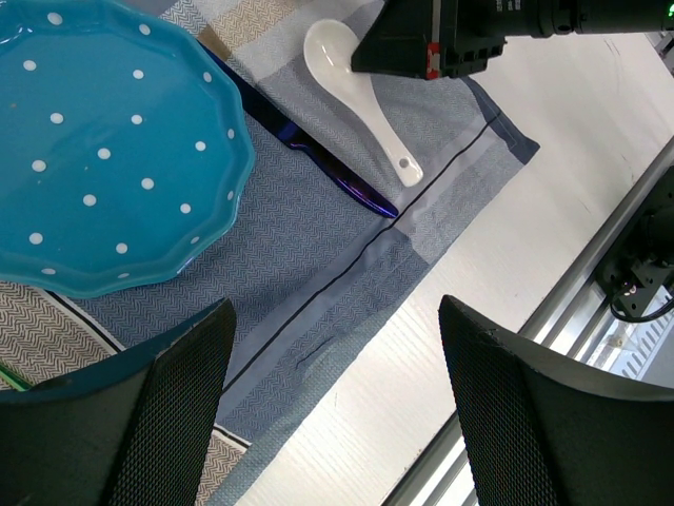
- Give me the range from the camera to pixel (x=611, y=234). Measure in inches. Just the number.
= 17.4
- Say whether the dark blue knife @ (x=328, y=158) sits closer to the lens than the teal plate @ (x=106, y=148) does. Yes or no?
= No.
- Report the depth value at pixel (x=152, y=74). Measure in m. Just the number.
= 0.292
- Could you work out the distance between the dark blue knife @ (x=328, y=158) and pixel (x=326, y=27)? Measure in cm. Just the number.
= 10.5
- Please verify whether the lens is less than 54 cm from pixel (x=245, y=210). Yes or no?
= Yes.
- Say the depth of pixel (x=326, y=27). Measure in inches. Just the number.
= 13.0
